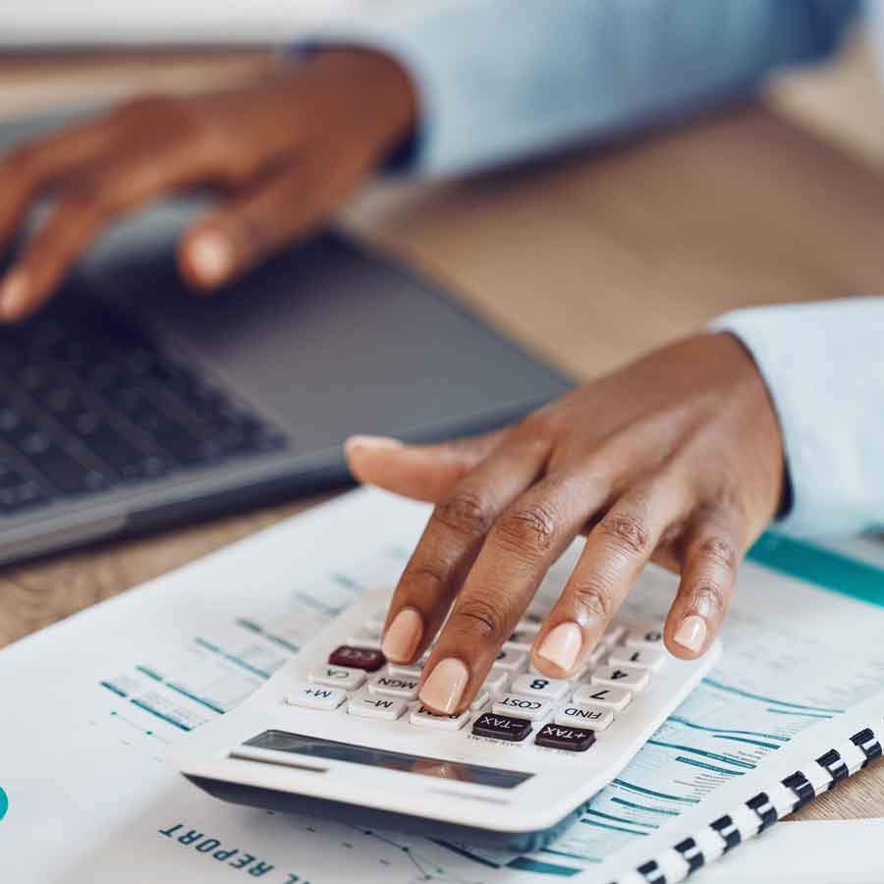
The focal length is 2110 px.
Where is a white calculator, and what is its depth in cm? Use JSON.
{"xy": [433, 757], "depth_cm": 56.2}
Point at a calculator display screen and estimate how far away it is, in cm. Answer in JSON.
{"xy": [387, 758], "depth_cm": 56.0}
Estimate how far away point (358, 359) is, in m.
0.831
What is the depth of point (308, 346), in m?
0.842
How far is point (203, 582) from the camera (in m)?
0.691
